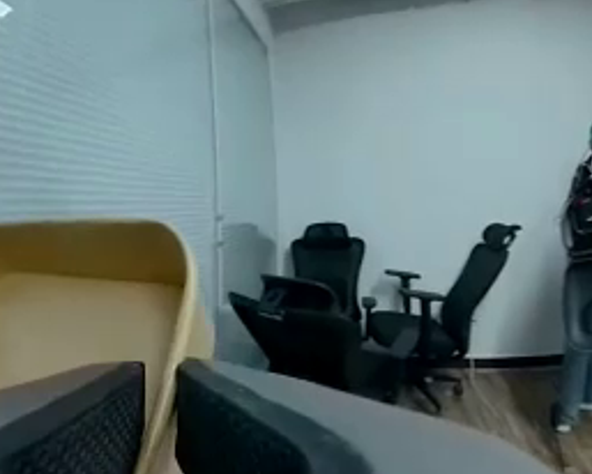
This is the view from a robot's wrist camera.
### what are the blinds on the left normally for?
They block light and give privacy.

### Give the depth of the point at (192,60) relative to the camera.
1.15 m

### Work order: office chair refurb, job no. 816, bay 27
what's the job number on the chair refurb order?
The job number is 816.

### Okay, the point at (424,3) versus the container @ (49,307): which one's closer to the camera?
the container @ (49,307)

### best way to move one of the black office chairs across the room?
roll it by the backrest

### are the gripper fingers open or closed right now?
nearly closed, small gap

